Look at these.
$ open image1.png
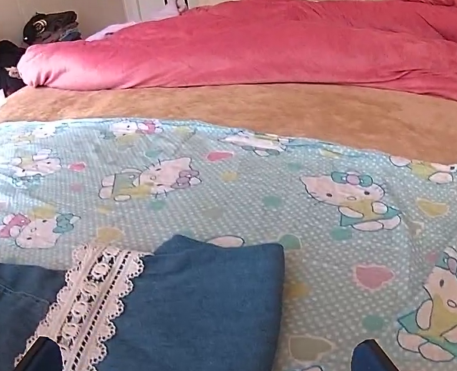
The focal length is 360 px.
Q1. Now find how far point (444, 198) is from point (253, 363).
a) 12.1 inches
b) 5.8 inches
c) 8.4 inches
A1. a) 12.1 inches

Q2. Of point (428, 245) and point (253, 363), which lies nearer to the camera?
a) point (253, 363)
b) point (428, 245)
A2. a) point (253, 363)

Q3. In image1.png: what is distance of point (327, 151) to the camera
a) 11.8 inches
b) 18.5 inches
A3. b) 18.5 inches

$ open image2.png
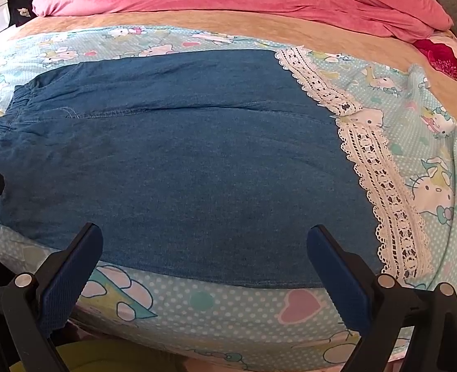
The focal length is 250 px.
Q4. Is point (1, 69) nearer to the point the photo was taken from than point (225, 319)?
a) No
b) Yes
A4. a) No

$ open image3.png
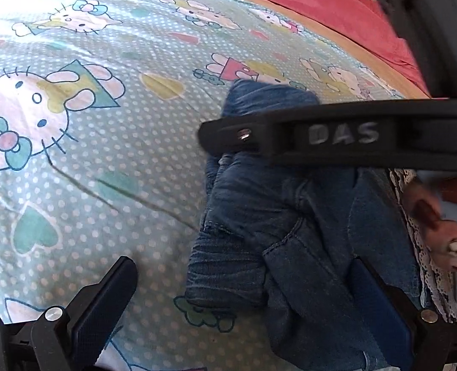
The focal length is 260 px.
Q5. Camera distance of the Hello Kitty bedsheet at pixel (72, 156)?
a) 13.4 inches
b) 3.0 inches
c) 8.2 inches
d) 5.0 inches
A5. d) 5.0 inches

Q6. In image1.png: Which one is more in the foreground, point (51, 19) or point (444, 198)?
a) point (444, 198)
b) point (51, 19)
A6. a) point (444, 198)

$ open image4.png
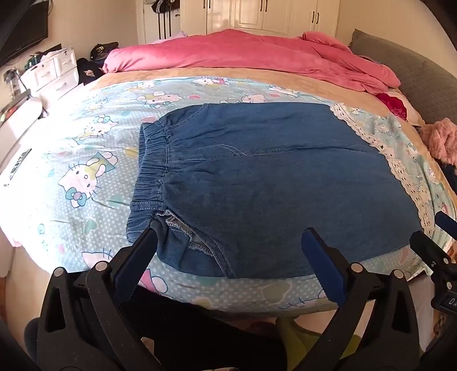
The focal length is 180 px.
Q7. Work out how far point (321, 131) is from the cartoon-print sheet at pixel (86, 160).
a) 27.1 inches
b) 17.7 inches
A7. b) 17.7 inches

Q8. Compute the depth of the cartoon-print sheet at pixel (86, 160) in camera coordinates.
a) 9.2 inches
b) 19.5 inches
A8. a) 9.2 inches

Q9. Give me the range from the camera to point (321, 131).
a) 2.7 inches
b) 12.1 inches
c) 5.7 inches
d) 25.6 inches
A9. b) 12.1 inches

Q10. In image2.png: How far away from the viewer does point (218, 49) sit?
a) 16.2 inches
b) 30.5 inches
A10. a) 16.2 inches

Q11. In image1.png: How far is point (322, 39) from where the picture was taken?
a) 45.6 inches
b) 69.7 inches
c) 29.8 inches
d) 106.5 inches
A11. c) 29.8 inches

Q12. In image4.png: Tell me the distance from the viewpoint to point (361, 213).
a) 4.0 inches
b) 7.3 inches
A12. b) 7.3 inches

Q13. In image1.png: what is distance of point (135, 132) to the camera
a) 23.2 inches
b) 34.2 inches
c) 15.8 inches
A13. a) 23.2 inches

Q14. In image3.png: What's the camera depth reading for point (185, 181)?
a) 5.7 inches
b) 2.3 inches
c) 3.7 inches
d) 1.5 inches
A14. a) 5.7 inches

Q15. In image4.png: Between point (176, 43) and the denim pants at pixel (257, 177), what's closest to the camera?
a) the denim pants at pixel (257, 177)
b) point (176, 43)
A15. a) the denim pants at pixel (257, 177)

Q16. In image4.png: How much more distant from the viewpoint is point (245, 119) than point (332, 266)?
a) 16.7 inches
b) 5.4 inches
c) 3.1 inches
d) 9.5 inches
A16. d) 9.5 inches

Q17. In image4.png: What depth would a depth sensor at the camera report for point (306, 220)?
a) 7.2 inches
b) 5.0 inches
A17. a) 7.2 inches

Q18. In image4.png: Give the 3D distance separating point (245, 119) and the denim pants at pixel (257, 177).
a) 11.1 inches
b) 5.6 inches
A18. b) 5.6 inches

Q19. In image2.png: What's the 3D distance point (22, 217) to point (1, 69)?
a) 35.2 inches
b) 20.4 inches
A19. b) 20.4 inches

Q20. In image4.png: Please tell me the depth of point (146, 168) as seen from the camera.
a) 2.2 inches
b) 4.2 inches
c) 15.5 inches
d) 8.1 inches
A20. d) 8.1 inches

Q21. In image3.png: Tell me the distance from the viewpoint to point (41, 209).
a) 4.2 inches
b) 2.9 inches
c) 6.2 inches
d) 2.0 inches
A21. a) 4.2 inches

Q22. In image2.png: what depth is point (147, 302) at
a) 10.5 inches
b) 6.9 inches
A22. b) 6.9 inches

